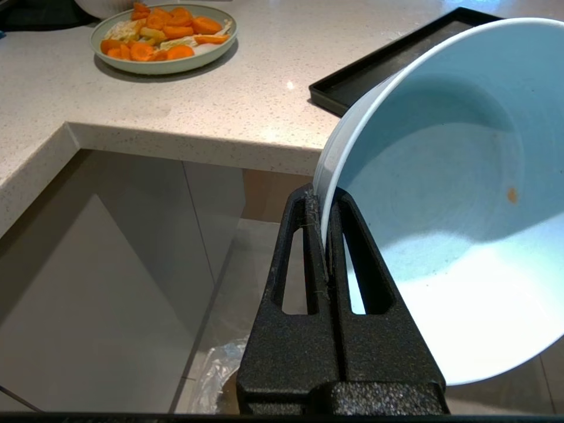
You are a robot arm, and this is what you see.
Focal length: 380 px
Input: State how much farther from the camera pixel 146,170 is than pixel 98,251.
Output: The gap is 0.098 metres.
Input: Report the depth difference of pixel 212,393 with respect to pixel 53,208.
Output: About 0.267 metres further away.
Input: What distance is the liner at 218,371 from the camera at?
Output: The camera is 0.735 metres from the liner at 218,371.
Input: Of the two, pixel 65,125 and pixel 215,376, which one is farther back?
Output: Pixel 215,376, it's more distant.
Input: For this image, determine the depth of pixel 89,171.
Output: I'd say 0.499 metres.
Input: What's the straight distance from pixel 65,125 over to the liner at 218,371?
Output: My estimate is 0.521 metres.
